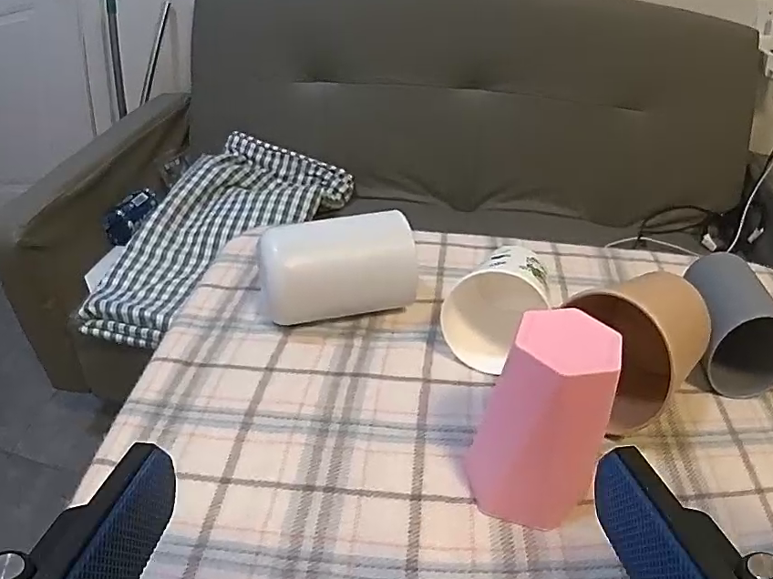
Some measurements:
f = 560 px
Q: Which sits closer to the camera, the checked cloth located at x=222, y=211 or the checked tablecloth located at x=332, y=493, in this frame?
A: the checked tablecloth
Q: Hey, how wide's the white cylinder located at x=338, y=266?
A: 6.9 centimeters
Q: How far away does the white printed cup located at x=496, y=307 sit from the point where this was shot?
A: 34.4 centimeters
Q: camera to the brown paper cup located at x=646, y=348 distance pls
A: 35.8 centimeters
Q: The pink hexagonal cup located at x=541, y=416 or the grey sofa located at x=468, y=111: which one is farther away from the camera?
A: the grey sofa
